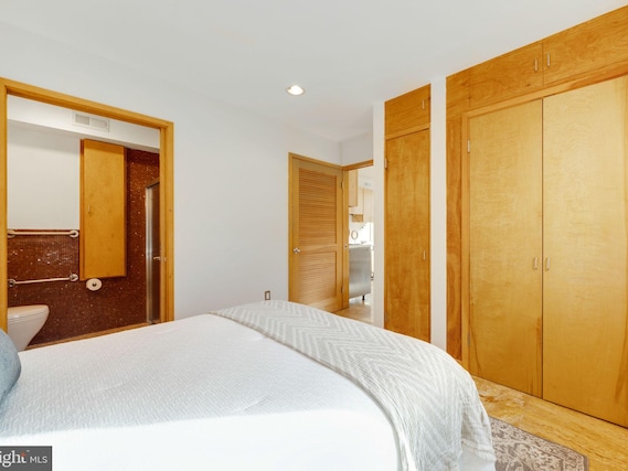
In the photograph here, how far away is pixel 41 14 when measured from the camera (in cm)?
190

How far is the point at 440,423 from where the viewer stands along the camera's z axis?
101 cm

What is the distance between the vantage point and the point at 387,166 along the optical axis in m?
2.92

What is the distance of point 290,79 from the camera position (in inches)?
102

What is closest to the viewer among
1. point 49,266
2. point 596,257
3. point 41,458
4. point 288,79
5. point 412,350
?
point 41,458

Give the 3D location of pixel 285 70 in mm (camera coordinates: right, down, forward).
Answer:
(-228, -1364, 2433)

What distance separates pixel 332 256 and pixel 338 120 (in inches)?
72.1

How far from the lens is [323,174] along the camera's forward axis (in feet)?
13.3

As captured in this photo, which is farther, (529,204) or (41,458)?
(529,204)

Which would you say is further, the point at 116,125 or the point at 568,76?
the point at 116,125

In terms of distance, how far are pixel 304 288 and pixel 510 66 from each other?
3.05m

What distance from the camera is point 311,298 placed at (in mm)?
3932

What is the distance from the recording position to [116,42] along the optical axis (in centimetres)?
214

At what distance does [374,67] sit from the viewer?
7.73ft

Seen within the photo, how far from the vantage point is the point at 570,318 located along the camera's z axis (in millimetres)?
1825

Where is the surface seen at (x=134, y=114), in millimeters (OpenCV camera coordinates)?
(-1461, -992, 2480)

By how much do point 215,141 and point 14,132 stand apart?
2100 millimetres

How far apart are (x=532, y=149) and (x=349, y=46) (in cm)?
149

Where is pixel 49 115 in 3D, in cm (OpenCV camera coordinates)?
(-254, -116, 297)

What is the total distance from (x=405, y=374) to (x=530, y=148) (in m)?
1.91

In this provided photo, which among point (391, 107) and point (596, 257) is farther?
point (391, 107)

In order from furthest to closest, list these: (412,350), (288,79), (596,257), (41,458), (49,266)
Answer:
(49,266)
(288,79)
(596,257)
(412,350)
(41,458)

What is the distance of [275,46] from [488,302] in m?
2.49
